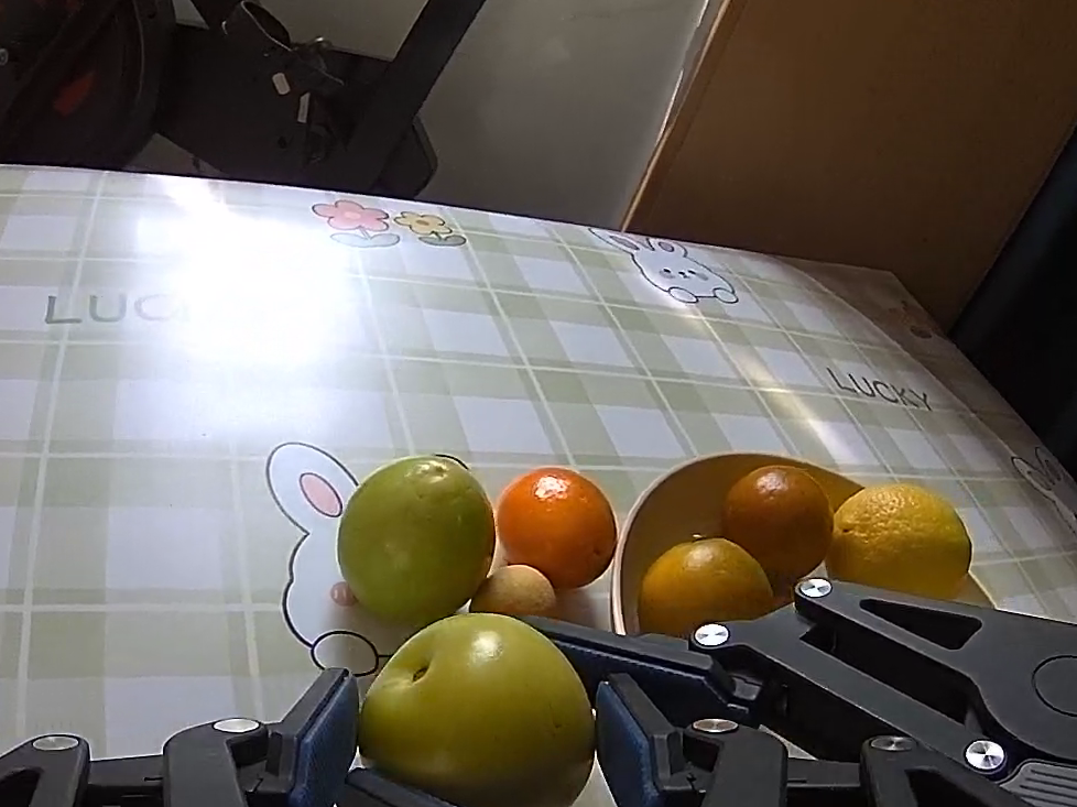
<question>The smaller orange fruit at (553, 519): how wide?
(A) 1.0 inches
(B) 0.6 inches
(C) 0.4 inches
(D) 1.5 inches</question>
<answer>(D) 1.5 inches</answer>
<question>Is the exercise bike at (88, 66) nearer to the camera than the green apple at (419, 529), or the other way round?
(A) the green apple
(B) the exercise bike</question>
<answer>(A) the green apple</answer>
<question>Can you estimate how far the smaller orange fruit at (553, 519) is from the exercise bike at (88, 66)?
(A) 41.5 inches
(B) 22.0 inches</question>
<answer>(A) 41.5 inches</answer>
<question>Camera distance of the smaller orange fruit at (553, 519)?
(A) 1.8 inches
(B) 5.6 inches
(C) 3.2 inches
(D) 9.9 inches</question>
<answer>(D) 9.9 inches</answer>
